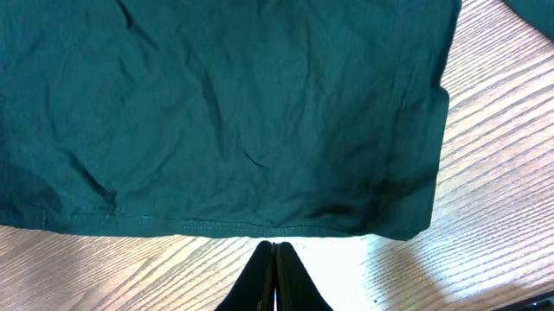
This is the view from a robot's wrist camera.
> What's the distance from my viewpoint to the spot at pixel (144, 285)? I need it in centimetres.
approximately 33.1 cm
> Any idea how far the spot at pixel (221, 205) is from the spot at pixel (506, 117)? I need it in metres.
approximately 0.272 m
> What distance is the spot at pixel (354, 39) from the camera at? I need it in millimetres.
approximately 245 mm
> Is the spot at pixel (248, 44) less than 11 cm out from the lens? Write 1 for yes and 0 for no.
0
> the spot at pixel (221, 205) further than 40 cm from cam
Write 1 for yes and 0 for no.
0
